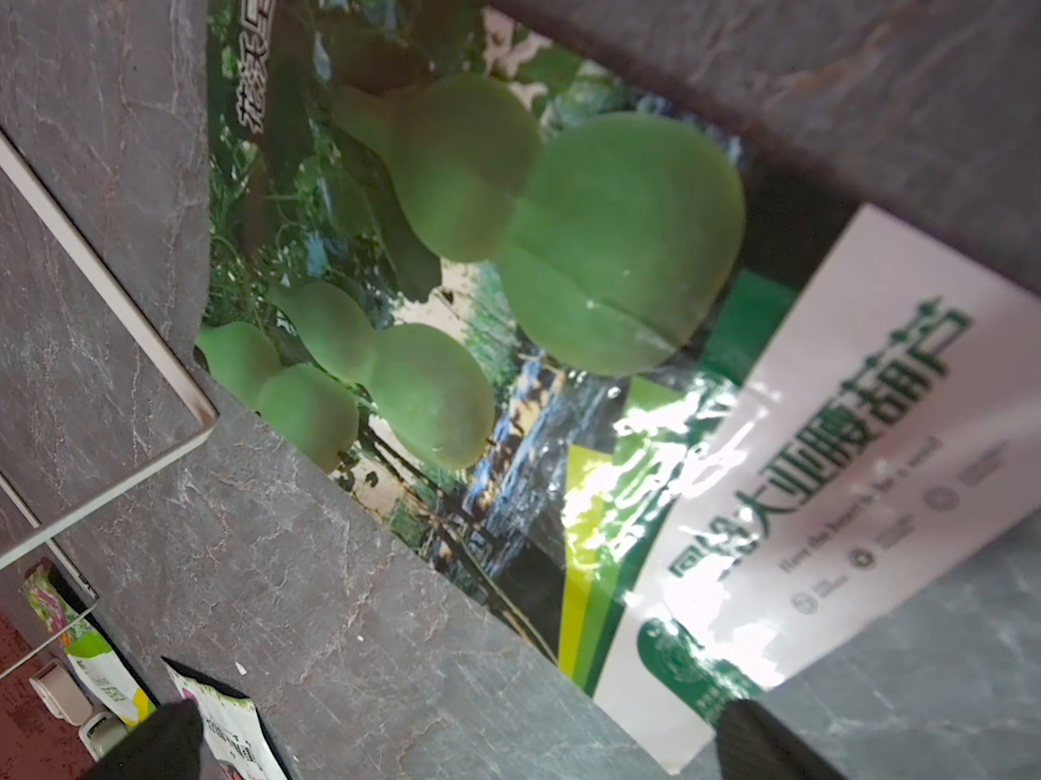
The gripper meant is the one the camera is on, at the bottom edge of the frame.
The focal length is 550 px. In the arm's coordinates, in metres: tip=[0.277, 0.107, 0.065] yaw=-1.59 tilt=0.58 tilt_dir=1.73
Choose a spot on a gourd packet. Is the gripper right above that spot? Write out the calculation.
Gourd packet: at (522, 284)
Where the gripper would land: (576, 539)
Offset right in the picture: about -0.018 m
Offset up in the picture: about 0.057 m
Picture right, in the arm's axes = (cos(yaw), sin(yaw)) = (cos(-1.59), sin(-1.59)) = (-0.019, -1.000)
Picture up, in the arm's axes = (-sin(yaw), cos(yaw)) = (1.000, -0.019)
Move = offset right * picture right + offset up * picture up = -0.018 * (-0.019, -1.000) + 0.057 * (1.000, -0.019) = (0.057, 0.017) m
Target = tip + move = (0.277, 0.107) + (0.057, 0.017) = (0.334, 0.124) m
Length of the move = sqrt(0.057^2 + 0.017^2) = 0.059 m
Lined up (within 0.02 m)? 0.059 >= 0.02, so no
